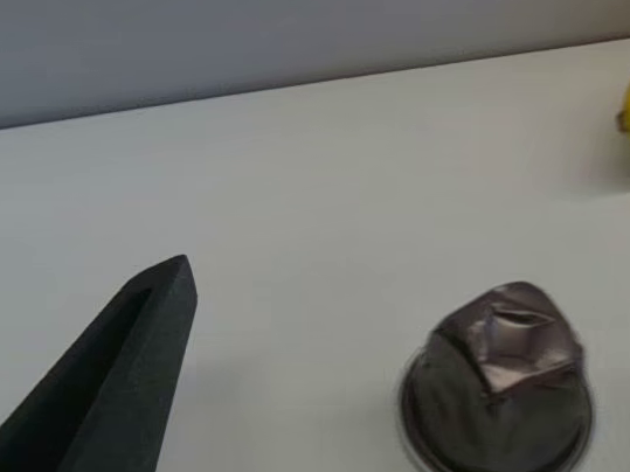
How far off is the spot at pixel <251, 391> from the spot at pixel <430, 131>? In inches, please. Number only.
3.2
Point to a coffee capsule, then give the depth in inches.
<498, 408>, 4.3 inches
